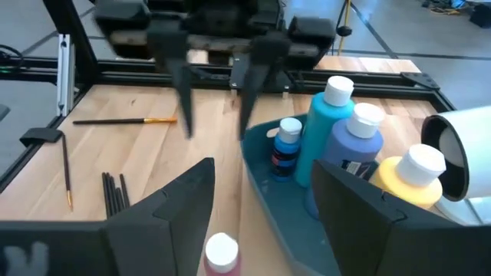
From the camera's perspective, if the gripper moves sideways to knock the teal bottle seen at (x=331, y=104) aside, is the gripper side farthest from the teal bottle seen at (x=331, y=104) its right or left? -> Left.
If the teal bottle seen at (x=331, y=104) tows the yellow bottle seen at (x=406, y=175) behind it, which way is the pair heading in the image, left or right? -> Left.
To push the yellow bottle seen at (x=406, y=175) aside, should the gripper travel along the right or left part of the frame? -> Right.
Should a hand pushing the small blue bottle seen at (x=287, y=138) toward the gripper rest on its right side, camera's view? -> Yes.
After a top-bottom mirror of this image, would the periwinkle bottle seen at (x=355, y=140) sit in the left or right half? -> Right.
